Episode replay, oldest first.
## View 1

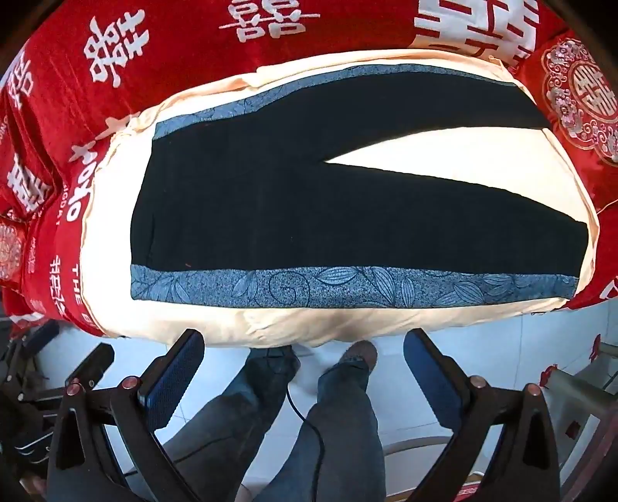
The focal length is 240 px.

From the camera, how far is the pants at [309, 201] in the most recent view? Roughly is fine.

27 cm

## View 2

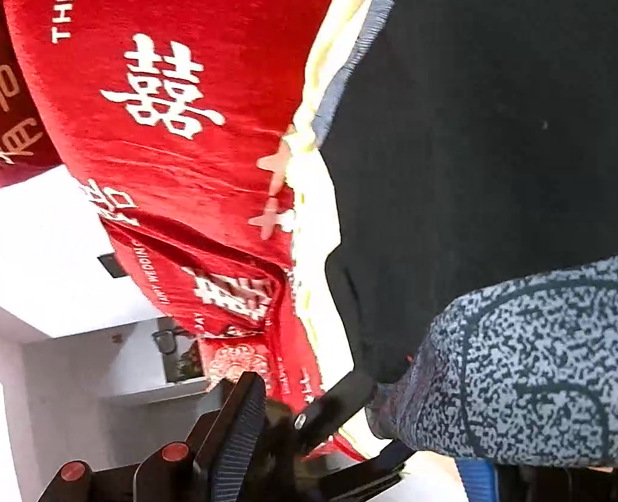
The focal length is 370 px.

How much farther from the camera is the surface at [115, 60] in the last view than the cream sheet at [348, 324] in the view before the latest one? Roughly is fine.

13 cm

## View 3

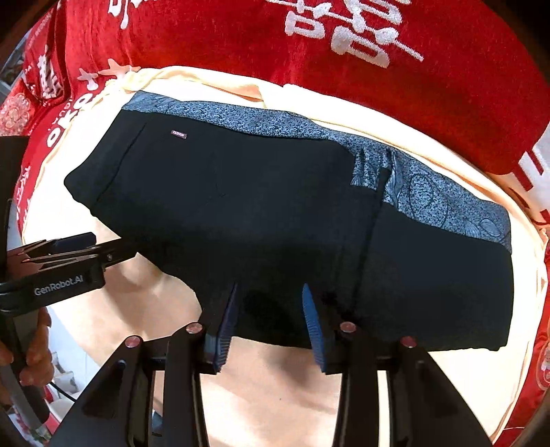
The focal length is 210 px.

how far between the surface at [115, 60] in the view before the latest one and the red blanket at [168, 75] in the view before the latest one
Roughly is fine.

9 cm

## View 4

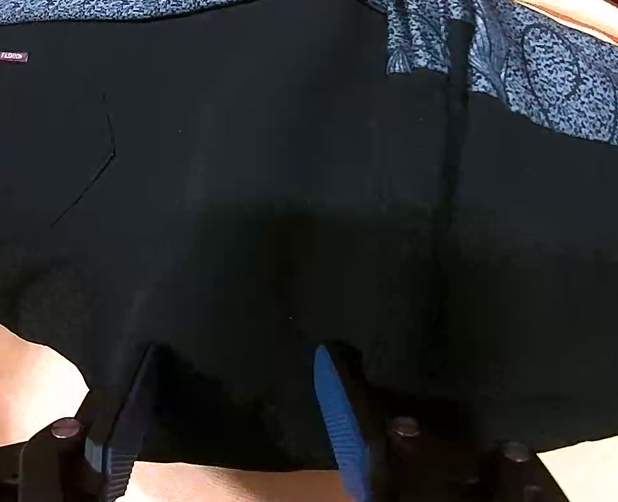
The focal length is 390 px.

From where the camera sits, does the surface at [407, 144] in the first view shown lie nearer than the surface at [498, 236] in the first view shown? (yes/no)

no

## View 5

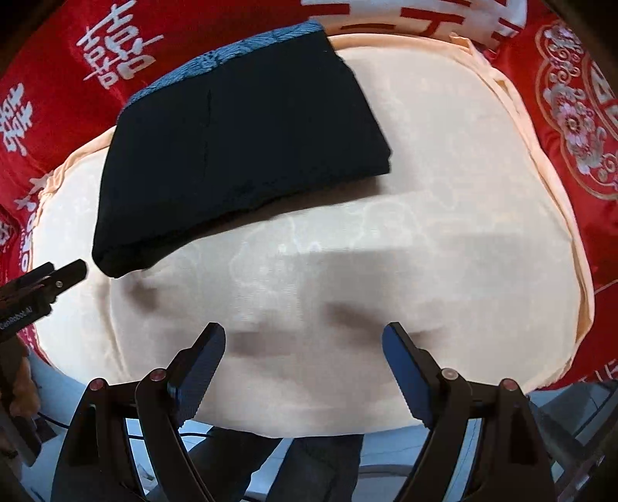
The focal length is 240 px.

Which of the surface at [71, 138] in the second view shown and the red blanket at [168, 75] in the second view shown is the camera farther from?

the surface at [71, 138] in the second view shown

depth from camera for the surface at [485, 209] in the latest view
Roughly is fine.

17 cm

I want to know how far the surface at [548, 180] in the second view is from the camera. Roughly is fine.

11 cm

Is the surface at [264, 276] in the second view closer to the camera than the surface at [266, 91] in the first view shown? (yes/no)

no

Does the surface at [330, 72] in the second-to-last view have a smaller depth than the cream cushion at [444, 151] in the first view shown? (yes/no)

yes

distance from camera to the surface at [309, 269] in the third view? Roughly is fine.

15 cm

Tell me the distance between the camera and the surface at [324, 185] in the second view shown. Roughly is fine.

46 cm

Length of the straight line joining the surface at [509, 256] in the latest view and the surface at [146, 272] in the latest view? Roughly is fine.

36 cm

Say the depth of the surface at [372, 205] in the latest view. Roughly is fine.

19 cm

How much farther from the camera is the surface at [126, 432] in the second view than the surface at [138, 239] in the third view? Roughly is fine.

266 cm

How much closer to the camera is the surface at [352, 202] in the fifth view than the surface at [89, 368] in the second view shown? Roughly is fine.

260 cm

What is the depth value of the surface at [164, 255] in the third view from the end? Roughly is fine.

17 cm

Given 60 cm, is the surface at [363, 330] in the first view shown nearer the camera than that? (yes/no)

yes

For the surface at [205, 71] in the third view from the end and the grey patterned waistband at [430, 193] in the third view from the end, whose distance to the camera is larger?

the surface at [205, 71] in the third view from the end

